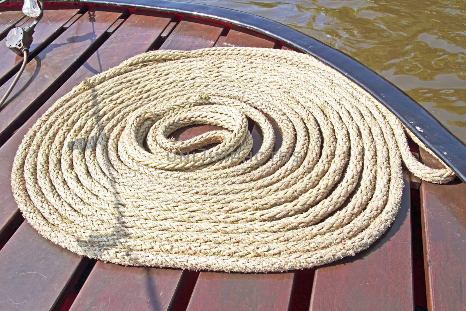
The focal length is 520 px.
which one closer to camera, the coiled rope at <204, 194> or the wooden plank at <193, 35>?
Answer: I'd say the coiled rope.
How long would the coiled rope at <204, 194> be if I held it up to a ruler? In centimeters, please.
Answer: Looks like 63.4 centimeters.
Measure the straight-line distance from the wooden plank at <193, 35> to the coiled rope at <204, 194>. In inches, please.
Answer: I'd say 16.0 inches.
